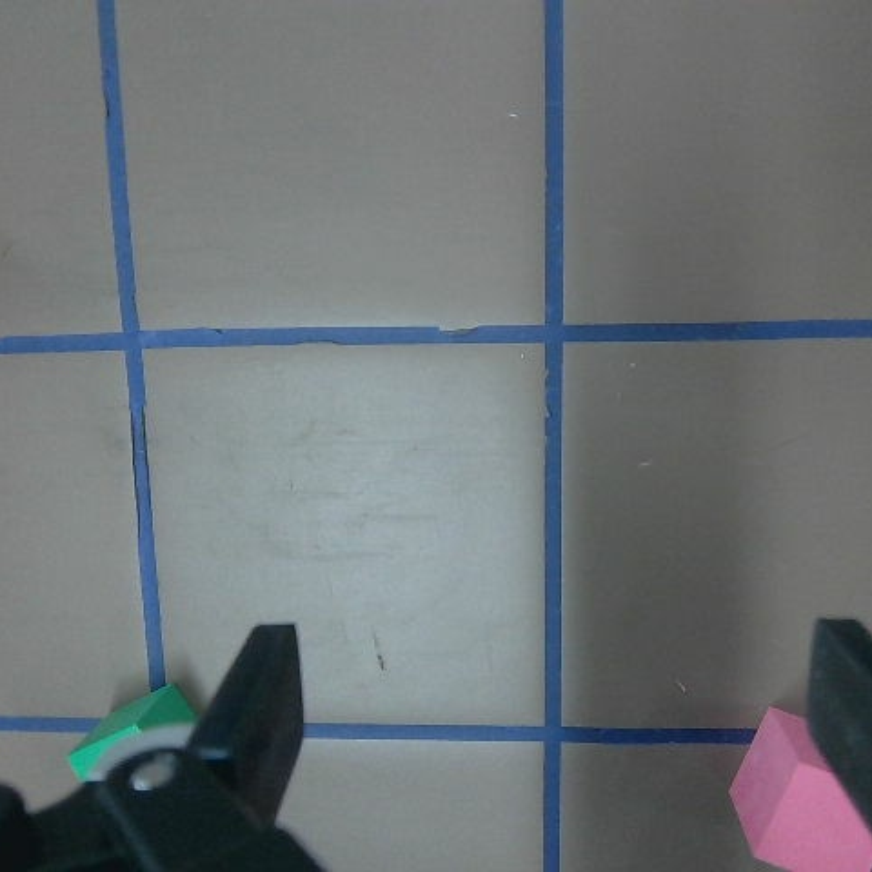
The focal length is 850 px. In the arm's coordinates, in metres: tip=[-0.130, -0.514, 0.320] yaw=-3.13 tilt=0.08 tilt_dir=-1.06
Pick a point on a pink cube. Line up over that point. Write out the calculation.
Pink cube: pixel (802, 825)
Where the gripper would land: (547, 422)
Gap right in the image ≈ 0.131 m
Gap up in the image ≈ -0.204 m
Image right, in the arm's axes = (cos(yaw), sin(yaw)) = (cos(-3.13), sin(-3.13)) = (-1.000, -0.012)
Image up, in the arm's axes = (-sin(yaw), cos(yaw)) = (0.012, -1.000)
Move = gap right × image right + gap up × image up = 0.131 × (-1.000, -0.012) + (-0.204) × (0.012, -1.000) = (-0.133, 0.202) m
Target = tip + move = (-0.130, -0.514) + (-0.133, 0.202) = (-0.263, -0.312) m
Length of the move = √((-0.133)² + 0.202²) = 0.242 m
Lined up already (within 0.02 m)? 0.242 ≥ 0.02, so no
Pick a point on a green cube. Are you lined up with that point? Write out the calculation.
Green cube: pixel (164, 707)
Where the gripper would land: (547, 422)
Gap right in the image ≈ -0.227 m
Gap up in the image ≈ -0.167 m
Image right, in the arm's axes = (cos(yaw), sin(yaw)) = (cos(-3.13), sin(-3.13)) = (-1.000, -0.012)
Image up, in the arm's axes = (-sin(yaw), cos(yaw)) = (0.012, -1.000)
Move = gap right × image right + gap up × image up = -0.227 × (-1.000, -0.012) + (-0.167) × (0.012, -1.000) = (0.225, 0.170) m
Target = tip + move = (-0.130, -0.514) + (0.225, 0.170) = (0.095, -0.344) m
Length of the move = √(0.225² + 0.170²) = 0.282 m
Lined up (within 0.02 m)? 0.282 ≥ 0.02, so no
